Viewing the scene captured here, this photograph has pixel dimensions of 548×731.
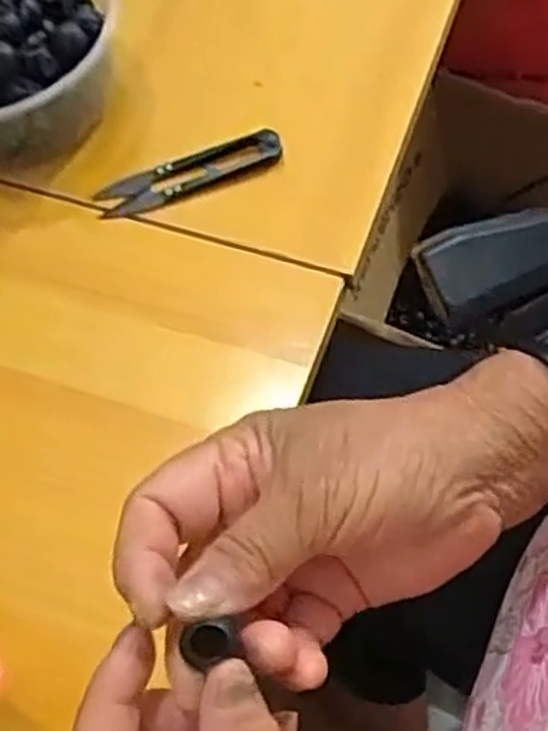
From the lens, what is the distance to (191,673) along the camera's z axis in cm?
24.7

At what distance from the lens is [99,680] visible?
0.245 metres

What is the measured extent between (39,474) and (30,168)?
0.174 meters

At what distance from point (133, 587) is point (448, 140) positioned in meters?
0.740

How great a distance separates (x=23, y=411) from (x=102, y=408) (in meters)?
0.038

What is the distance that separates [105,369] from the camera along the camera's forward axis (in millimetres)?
447

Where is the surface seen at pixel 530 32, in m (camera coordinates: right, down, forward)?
(0.260, -0.326, 0.884)

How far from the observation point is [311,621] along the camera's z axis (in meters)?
0.284

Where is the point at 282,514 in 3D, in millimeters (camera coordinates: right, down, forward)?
(3, 45, 253)

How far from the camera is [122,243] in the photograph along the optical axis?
482 millimetres

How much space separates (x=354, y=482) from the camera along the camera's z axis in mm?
256

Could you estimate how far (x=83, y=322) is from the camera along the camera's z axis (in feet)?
1.517

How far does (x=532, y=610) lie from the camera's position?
31.6 centimetres

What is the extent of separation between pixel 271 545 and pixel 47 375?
0.228 m

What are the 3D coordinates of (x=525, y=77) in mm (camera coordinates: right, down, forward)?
(270, -298, 929)

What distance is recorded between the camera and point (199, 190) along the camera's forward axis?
49.2 cm
